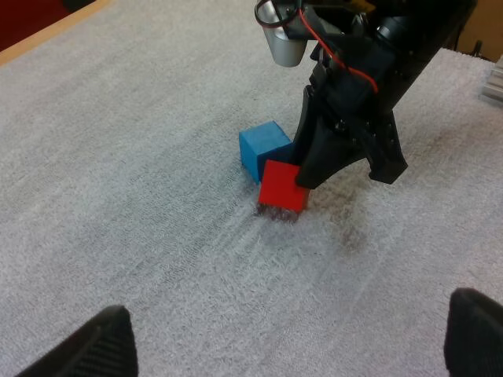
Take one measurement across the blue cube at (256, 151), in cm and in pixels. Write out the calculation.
Actual span ≈ 5.3 cm
Edges: (242, 162), (284, 132)
Span in the image = √((284 − 242)² + (162 − 132)²) = 52 px
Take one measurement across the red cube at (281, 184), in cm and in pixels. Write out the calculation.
Actual span ≈ 4.2 cm
Edges: (263, 181), (309, 191)
Span in the image = √((309 − 263)² + (191 − 181)²) = 47 px
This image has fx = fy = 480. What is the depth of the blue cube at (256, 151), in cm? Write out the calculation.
Depth = focal length × actual span ÷ span in the image = 480 × 5.3 ÷ 52 = 48.9 cm
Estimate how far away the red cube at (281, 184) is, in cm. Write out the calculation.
Depth = focal length × actual span ÷ span in the image = 480 × 4.2 ÷ 47 = 42.9 cm
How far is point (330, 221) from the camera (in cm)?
42.8
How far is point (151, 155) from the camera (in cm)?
50.4
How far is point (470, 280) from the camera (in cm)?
38.8
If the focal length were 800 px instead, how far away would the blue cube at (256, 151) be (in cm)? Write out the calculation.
Depth = focal length × actual span ÷ span in the image = 800 × 5.3 ÷ 52 = 81.5 cm
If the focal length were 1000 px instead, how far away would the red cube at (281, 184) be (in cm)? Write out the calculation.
Depth = focal length × actual span ÷ span in the image = 1000 × 4.2 ÷ 47 = 89.4 cm
